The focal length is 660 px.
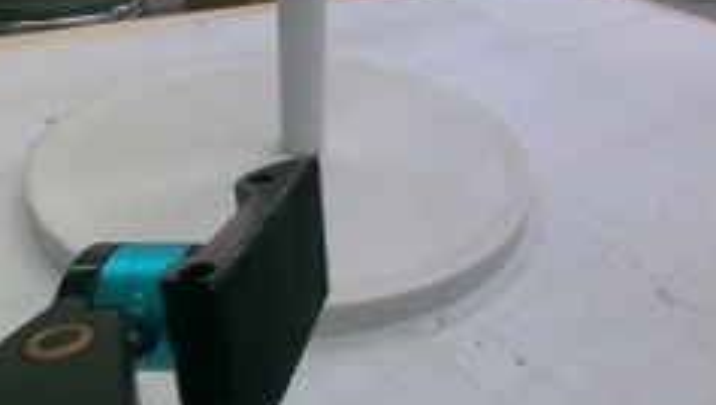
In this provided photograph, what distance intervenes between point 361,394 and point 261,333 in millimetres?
128

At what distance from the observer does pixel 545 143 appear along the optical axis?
0.343m

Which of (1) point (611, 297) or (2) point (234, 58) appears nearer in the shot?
(1) point (611, 297)

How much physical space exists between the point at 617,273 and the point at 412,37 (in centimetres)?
26.1

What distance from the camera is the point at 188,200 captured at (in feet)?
0.864

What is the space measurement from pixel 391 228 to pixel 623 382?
0.331 feet

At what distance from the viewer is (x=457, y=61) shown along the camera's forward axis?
42.9 cm

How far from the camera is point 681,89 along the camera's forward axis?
1.391ft

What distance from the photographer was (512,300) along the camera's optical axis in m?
0.239

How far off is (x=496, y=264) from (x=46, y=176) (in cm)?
17.6

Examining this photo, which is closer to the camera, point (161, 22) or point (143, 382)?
point (143, 382)

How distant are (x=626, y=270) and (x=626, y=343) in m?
0.043

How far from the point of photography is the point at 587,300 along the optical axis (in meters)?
0.240

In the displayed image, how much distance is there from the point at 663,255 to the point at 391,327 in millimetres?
126

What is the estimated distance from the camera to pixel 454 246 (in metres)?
0.246

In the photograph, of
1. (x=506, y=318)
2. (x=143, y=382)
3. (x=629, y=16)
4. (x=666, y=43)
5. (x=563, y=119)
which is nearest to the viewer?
(x=143, y=382)

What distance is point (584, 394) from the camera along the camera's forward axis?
203 millimetres

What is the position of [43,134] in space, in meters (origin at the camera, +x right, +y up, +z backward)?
(-0.138, 0.031, -0.319)

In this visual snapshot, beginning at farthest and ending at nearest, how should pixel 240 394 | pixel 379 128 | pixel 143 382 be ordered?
pixel 379 128 > pixel 143 382 > pixel 240 394

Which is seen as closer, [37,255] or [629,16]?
[37,255]

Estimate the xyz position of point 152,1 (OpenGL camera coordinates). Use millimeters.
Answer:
(-735, 735, -2511)

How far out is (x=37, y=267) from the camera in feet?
0.805

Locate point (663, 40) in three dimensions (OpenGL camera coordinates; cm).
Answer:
(25.4, 13.5, -51.0)
